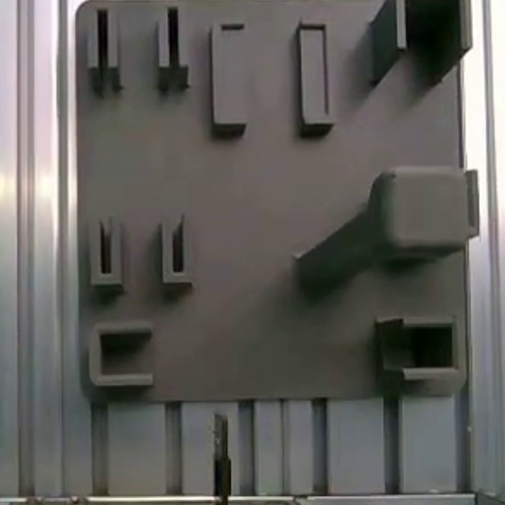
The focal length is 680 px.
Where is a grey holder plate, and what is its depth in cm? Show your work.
Pixel: (243, 124)
Opposite edges: (271, 2), (280, 398)
Size in the image = sqrt((280 - 271)^2 + (398 - 2)^2) = 396 px
Actual size ≈ 21.3 cm
Distance from the camera = focal length * actual size / size in the image = 680 * 21.3 / 396 = 36.6 cm
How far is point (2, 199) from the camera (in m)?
0.363
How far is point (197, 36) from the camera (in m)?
0.362
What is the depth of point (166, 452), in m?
0.362
